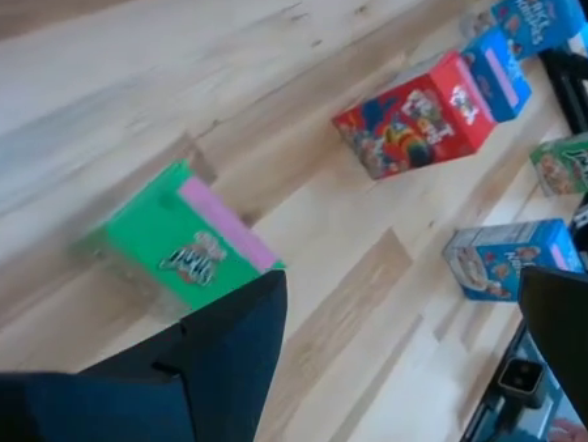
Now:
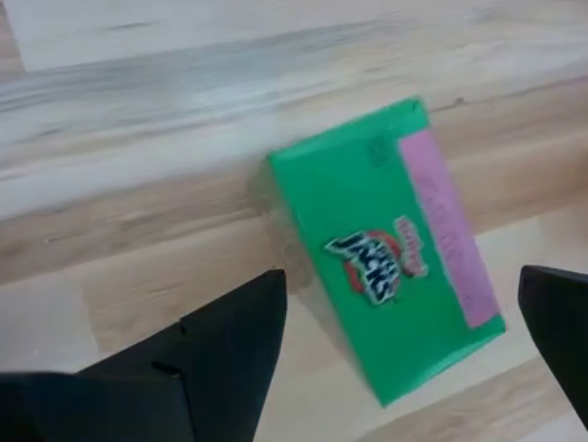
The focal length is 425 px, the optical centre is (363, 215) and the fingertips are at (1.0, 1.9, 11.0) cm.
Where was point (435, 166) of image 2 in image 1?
[206, 196]
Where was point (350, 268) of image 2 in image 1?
[181, 271]
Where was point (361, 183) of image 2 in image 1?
[166, 222]
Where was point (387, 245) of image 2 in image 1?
[197, 249]
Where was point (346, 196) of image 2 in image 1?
[161, 233]
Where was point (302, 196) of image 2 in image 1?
[135, 244]
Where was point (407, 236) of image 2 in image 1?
[206, 240]
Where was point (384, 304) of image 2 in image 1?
[208, 283]
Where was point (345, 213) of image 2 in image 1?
[163, 242]
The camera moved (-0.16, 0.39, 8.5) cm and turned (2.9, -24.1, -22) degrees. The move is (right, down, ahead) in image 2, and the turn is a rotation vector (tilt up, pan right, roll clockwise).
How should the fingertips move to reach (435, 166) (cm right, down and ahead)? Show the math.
Match in image 1: (206, 196)
Lens distortion: small
Without the rotation = (206, 196) rotated by (-2.9, 24.1, 22) degrees = (401, 197)
Shift in x = 401 - 435 = -34 px
Pixels from centre = 401 - 363 = 38 px
Depth = (focal length * move right - pixels from centre * move ahead) / shift = (425 * (-0.16) - 38 * 8.5) / (-34) = (-68 - 323) / (-34) = -391 / (-34) = 11.5 cm
Right of the camera = (x - centre x) * depth / focal length = (435 - 363) * 11.5 / 425 = 1.9 cm
Down from the camera = (y - centre y) * depth / focal length = (166 - 215) * 11.5 / 425 = -1.3 cm
Offset = (right, down, depth) - fingertips = (1.9, -1.3, 11.5) - (1.0, 1.9, 11.0) = (0.9, -3.2, 0.5) cm
Would the fingertips close on that exact spot? no
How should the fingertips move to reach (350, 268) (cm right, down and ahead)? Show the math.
Match in image 1: (181, 271)
Lens distortion: small
Without the rotation = (181, 271) rotated by (-2.9, 24.1, 22) degrees = (355, 253)
Shift in y = 253 - 268 = -15 px
Pixels from centre = 253 - 215 = 38 px
Depth = (focal length * move down - pixels from centre * move ahead) / shift = (425 * 0.39 - 38 * 8.5) / (-15) = (165.75 - 323) / (-15) = -157.25 / (-15) = 10.5 cm
Right of the camera = (x - centre x) * depth / focal length = (350 - 363) * 10.5 / 425 = -0.3 cm
Down from the camera = (y - centre y) * depth / focal length = (268 - 215) * 10.5 / 425 = 1.3 cm
Offset = (right, down, depth) - fingertips = (-0.3, 1.3, 10.5) - (1.0, 1.9, 11.0) = (-1.3, -0.6, -0.5) cm
Would the fingertips close on that exact spot? yes
